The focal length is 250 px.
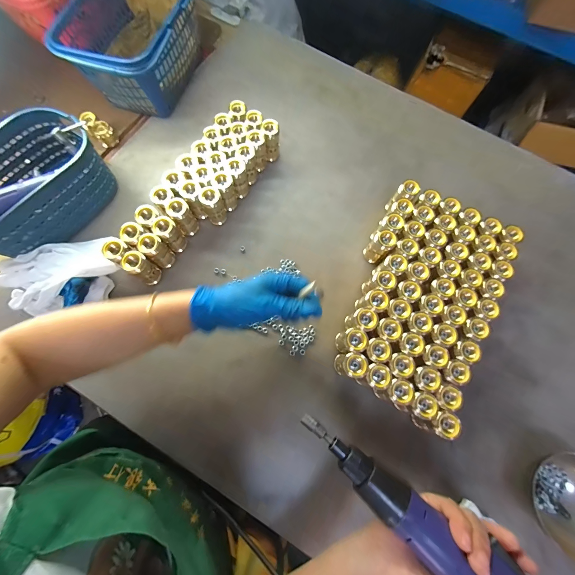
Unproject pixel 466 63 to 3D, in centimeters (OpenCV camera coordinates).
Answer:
(59.6, -74.9, 84.1)

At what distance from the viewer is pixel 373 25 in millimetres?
1036

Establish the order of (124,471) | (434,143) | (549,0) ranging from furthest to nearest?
(549,0) > (434,143) > (124,471)

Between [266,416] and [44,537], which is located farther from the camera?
[266,416]

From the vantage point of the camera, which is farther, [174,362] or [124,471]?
[174,362]

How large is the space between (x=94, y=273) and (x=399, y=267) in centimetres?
44.0

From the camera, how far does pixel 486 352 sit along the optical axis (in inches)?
15.55

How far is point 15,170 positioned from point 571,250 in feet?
3.07

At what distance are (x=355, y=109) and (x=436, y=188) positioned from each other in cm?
22.5

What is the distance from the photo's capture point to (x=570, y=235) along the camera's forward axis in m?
0.45

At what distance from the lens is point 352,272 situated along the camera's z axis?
42.1cm

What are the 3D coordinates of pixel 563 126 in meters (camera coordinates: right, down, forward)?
(0.897, -0.524, 0.819)

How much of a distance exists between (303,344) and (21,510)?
301 millimetres

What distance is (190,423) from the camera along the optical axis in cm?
36.0

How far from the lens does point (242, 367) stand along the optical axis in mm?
378

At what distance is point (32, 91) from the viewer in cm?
47.0

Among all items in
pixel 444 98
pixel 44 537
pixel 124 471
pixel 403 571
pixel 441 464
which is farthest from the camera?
pixel 444 98

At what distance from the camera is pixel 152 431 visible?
1.156 feet

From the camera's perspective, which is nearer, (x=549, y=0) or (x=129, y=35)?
(x=129, y=35)

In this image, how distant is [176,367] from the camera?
1.228ft

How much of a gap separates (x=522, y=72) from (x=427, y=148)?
86.8 cm

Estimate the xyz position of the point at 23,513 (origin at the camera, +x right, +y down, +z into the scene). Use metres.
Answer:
(-0.183, 0.157, 0.175)

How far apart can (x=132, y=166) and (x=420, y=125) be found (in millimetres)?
548
